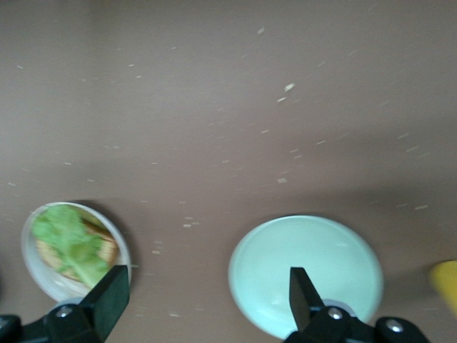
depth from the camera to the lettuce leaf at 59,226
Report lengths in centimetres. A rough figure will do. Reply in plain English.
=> The distance between the lens and the lettuce leaf at 59,226 is 45 centimetres.
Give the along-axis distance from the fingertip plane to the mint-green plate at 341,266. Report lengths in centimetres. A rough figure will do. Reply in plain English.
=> The axial distance from the jaws to the mint-green plate at 341,266 is 21 centimetres.
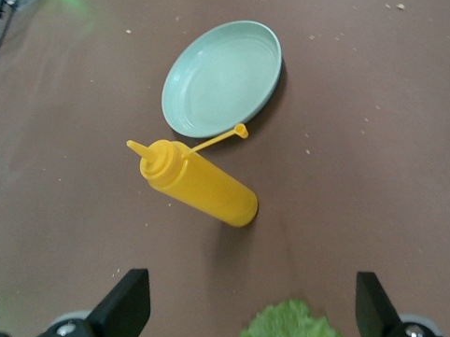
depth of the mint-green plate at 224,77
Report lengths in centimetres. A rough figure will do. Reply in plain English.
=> The distance between the lens and the mint-green plate at 224,77 is 54 centimetres.
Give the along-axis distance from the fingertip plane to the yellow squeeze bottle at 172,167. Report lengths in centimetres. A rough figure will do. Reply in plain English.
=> The axial distance from the jaws to the yellow squeeze bottle at 172,167 is 14 centimetres.
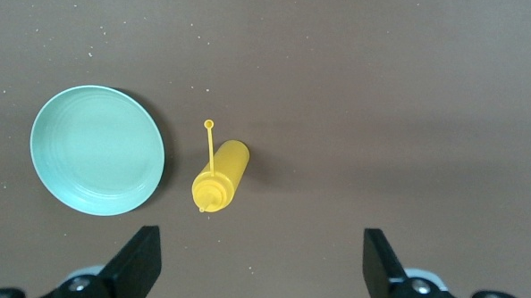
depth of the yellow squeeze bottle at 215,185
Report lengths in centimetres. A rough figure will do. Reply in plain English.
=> The distance between the lens and the yellow squeeze bottle at 215,185 is 37 centimetres.
